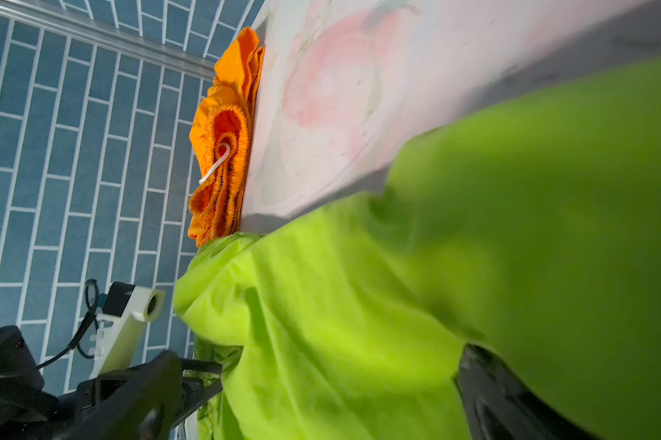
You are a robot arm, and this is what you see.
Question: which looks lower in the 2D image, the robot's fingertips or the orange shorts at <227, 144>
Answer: the robot's fingertips

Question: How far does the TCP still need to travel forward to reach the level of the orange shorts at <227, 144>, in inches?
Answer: 12.6 in

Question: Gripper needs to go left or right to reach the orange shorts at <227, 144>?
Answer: left

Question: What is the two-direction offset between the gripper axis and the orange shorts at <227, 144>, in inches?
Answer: left by 4.6 in, down by 1.2 in

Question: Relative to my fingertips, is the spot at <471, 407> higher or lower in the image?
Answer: lower

